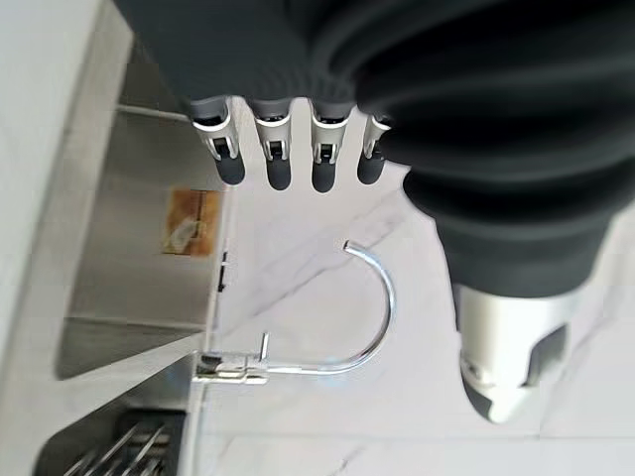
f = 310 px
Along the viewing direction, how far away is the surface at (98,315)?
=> 0.426 m
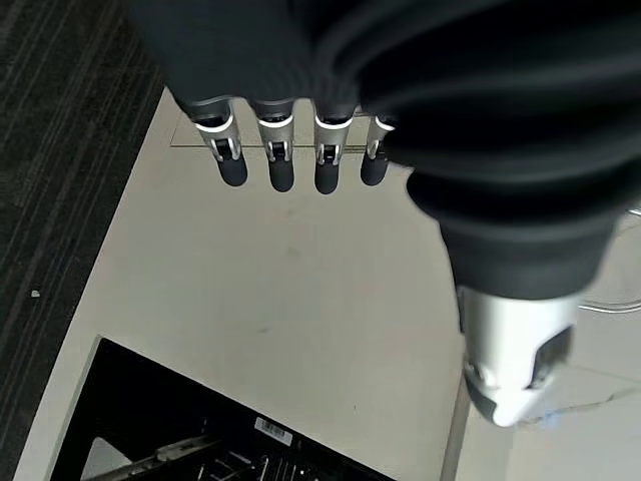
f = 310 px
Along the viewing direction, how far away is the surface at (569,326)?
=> 0.066 m
